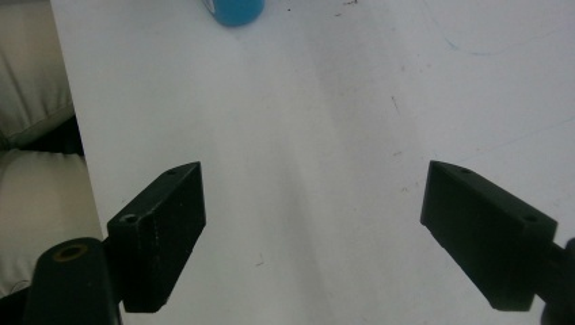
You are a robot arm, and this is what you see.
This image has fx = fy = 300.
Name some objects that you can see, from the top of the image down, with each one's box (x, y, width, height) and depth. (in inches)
beige cushion: [0, 0, 73, 149], 15.6 in
beige cushion: [0, 150, 102, 147], 13.2 in

